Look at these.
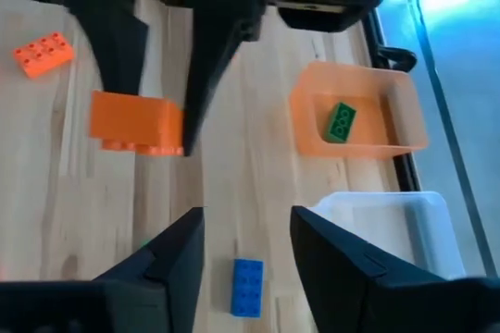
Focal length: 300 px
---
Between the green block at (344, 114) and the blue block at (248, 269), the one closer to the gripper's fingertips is the blue block.
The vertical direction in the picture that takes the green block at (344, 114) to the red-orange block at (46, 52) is up.
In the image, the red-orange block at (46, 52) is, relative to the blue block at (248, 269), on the left.
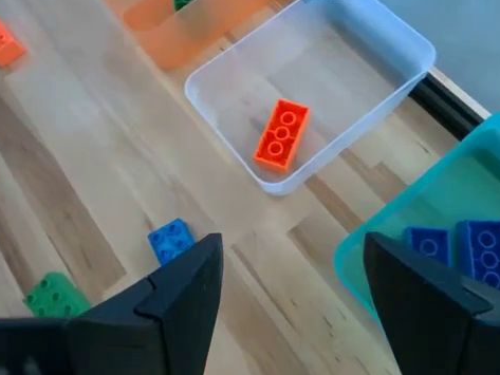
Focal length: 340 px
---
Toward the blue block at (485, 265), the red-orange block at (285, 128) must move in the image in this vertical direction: down.
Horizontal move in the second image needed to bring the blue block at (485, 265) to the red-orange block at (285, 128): left.
